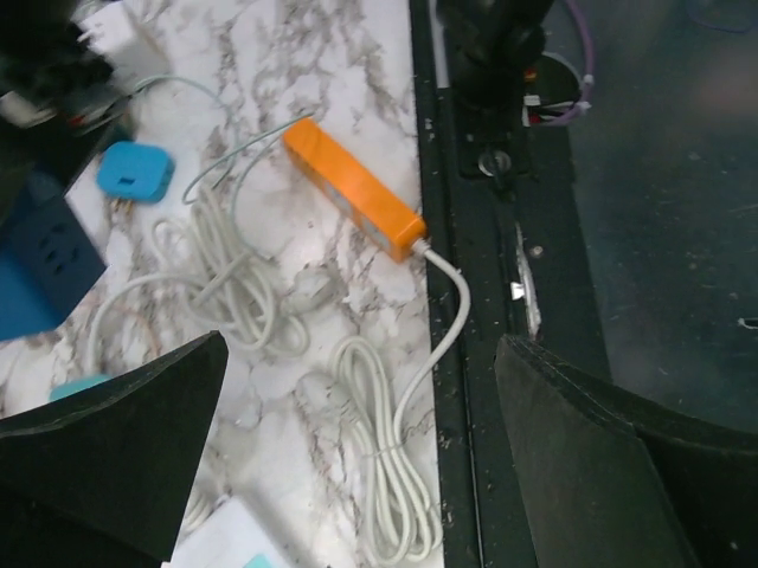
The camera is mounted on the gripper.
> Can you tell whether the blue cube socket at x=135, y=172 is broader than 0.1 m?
No.
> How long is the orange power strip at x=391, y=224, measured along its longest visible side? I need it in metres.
It's 0.157 m long.
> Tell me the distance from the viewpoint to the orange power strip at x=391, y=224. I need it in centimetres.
39.2 cm or so.
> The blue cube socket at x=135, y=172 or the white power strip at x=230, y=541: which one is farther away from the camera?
The blue cube socket is the more distant one.
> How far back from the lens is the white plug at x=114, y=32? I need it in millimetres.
It's 445 mm away.
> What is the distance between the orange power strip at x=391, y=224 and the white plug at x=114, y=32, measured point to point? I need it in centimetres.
roughly 33.5 cm
